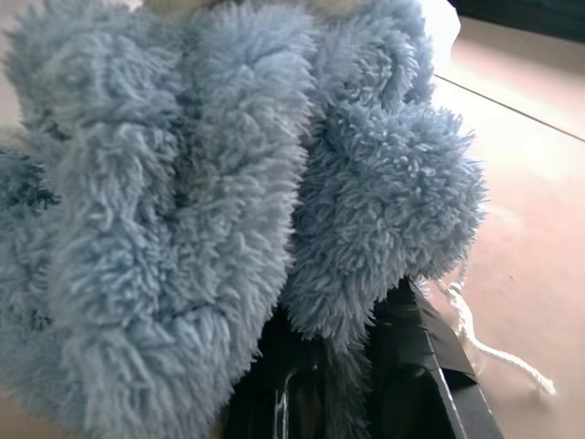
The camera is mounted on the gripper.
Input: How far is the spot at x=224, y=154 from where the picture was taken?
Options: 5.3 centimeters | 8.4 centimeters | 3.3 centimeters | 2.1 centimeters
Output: 5.3 centimeters
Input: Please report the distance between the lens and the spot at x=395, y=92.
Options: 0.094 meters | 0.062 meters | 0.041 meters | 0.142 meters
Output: 0.062 meters
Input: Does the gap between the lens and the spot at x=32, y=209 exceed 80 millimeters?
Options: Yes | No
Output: No
